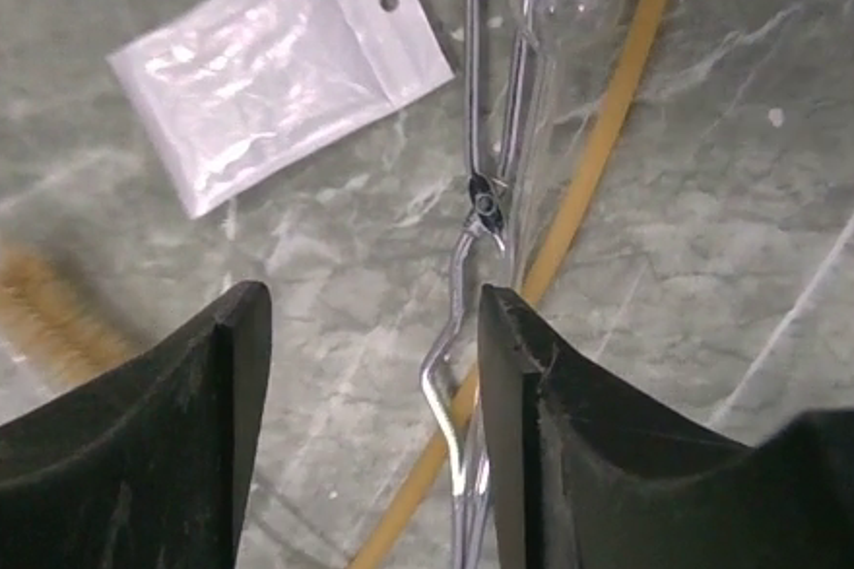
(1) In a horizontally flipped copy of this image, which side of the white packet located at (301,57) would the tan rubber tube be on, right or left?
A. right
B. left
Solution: B
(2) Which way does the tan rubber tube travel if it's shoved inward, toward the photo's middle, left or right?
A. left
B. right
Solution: A
